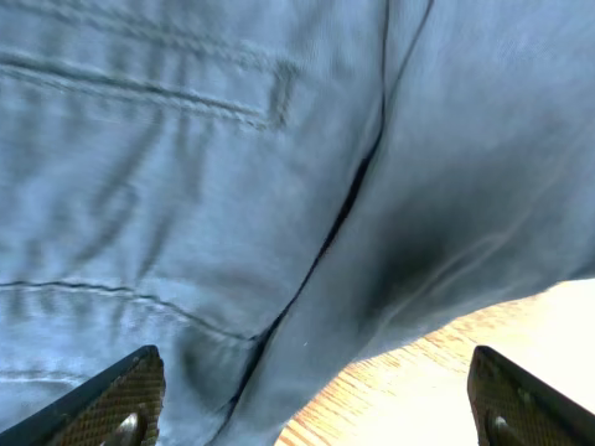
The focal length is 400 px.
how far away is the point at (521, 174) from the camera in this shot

10.3 cm

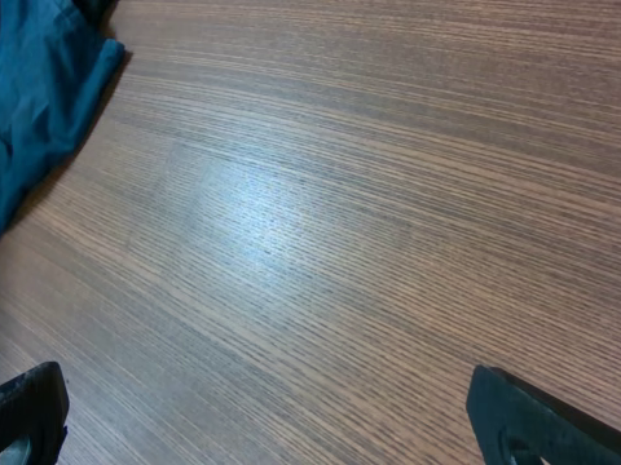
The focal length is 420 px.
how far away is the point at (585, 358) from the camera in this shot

17.8 cm

